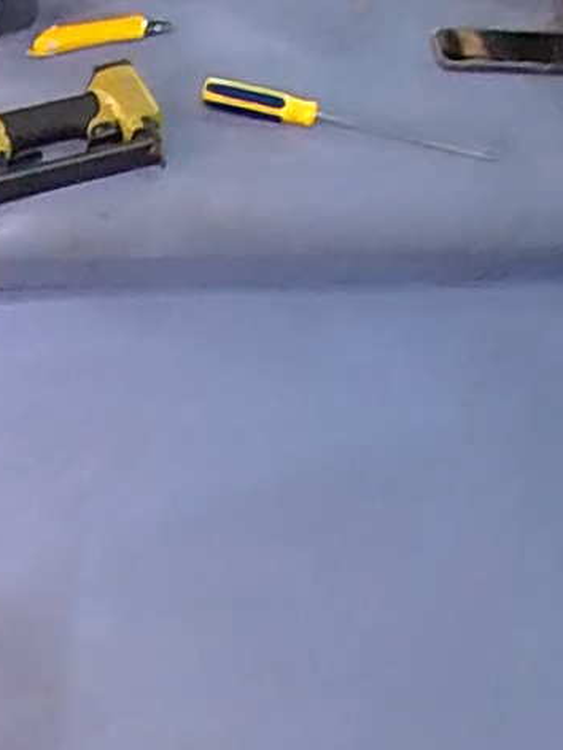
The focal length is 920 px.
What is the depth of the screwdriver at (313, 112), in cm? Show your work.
Edge pixels: (201, 88), (493, 157)
True size parallel to the image plane ≈ 28.3 cm
Apparent size = sqrt((493 - 201)^2 + (157 - 88)^2) = 300 px
Depth = focal length * true size / apparent size = 920 * 28.3 / 300 = 86.8 cm
